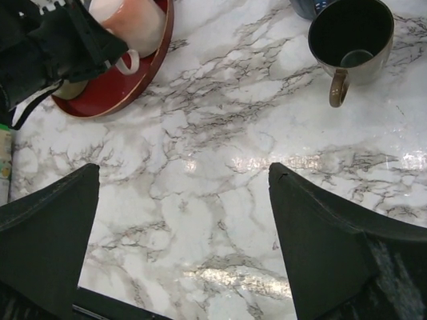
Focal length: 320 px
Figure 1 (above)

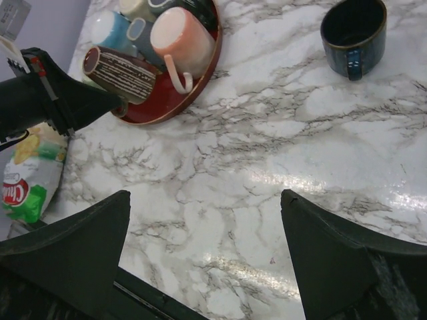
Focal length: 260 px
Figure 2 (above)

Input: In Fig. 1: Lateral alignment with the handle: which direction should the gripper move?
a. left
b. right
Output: b.
